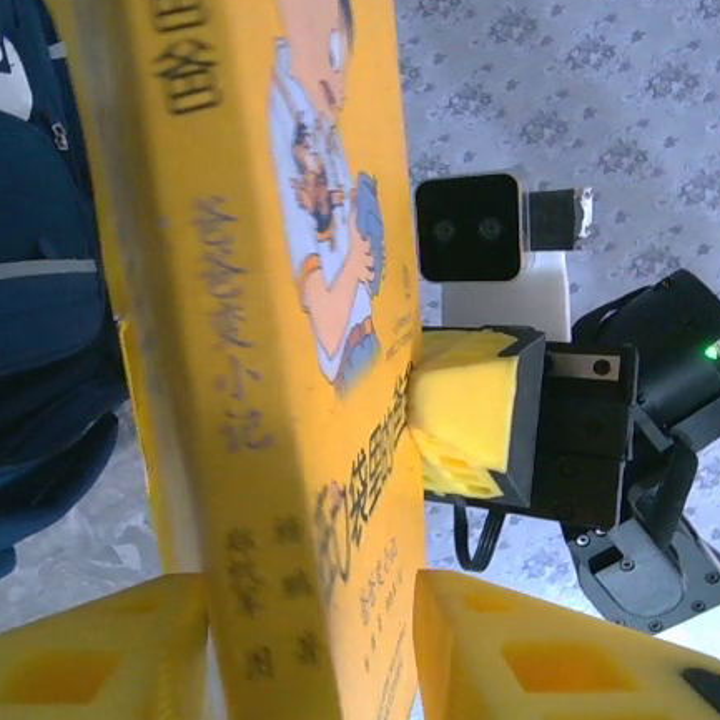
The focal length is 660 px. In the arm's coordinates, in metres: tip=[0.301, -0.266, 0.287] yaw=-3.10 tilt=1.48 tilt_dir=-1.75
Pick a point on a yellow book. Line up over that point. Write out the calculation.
Yellow book: at (236, 82)
Going straight down, the gripper lands: left of the picture
Error right in the picture ≈ -0.062 m, ignoring height (the point only appears right of the landing spot because of the viewpoint)
Error up in the picture ≈ 0.024 m
Picture right, in the arm's axes = (cos(yaw), sin(yaw)) = (cos(-3.10), sin(-3.10)) = (-0.999, -0.042)
Picture up, in the arm's axes = (-sin(yaw), cos(yaw)) = (0.042, -0.999)
Move = error right × picture right + error up × picture up = -0.062 × (-0.999, -0.042) + 0.024 × (0.042, -0.999) = (0.063, -0.021) m
Target = tip + move = (0.301, -0.266) + (0.063, -0.021) = (0.364, -0.287) m
Length of the move = √(0.063² + (-0.021)²) = 0.066 m
Lined up already (within 0.02 m)? 0.066 ≥ 0.02, so no
